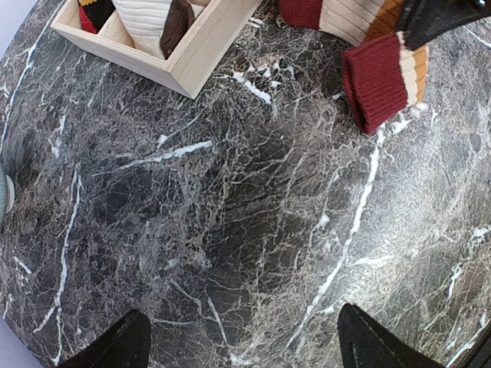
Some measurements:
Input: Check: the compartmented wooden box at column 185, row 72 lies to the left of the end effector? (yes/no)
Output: yes
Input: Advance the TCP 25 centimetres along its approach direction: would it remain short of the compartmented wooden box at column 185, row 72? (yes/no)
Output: no
